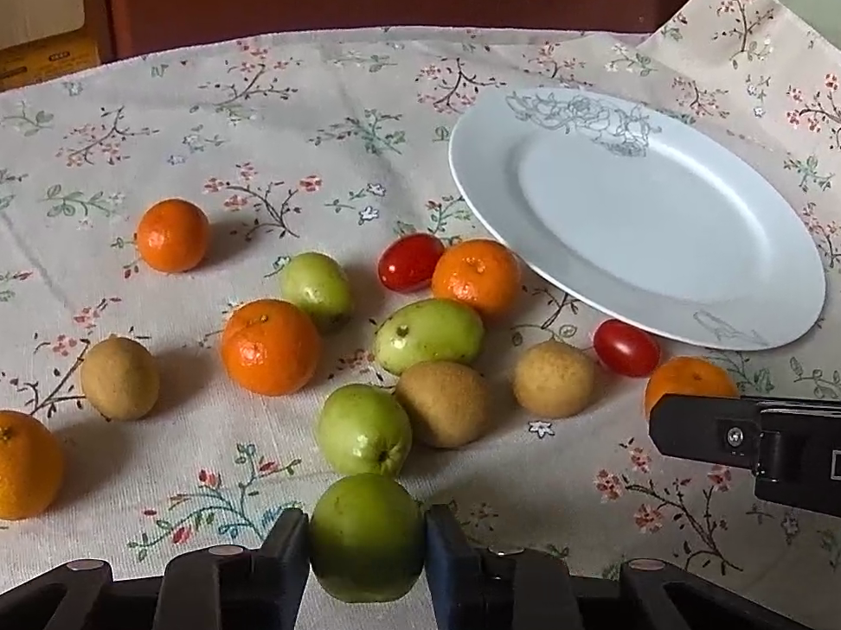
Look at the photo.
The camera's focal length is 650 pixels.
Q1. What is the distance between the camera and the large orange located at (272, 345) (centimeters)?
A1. 20.3 centimeters.

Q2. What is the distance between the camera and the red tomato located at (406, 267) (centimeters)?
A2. 24.4 centimeters.

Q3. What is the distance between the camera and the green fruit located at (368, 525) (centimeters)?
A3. 13.8 centimeters.

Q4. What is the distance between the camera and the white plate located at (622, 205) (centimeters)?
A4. 30.2 centimeters.

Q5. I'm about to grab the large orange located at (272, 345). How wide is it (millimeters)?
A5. 33 millimeters.

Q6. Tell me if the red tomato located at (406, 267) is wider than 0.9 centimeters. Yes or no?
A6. Yes.

